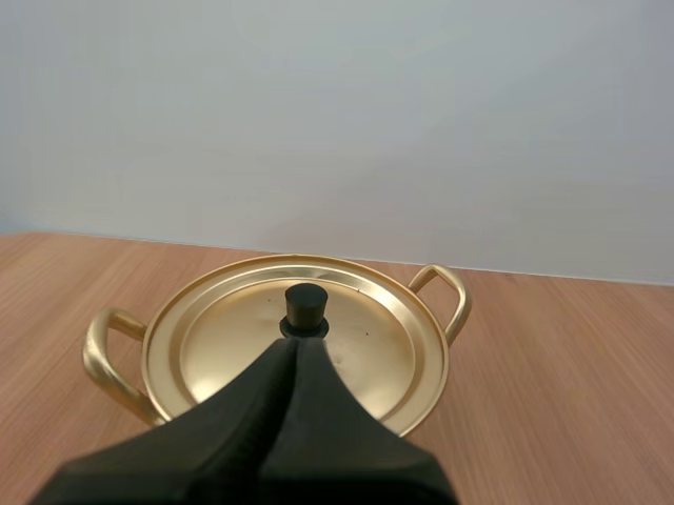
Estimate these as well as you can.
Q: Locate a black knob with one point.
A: (x=305, y=309)
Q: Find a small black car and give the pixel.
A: I can't spot any small black car.
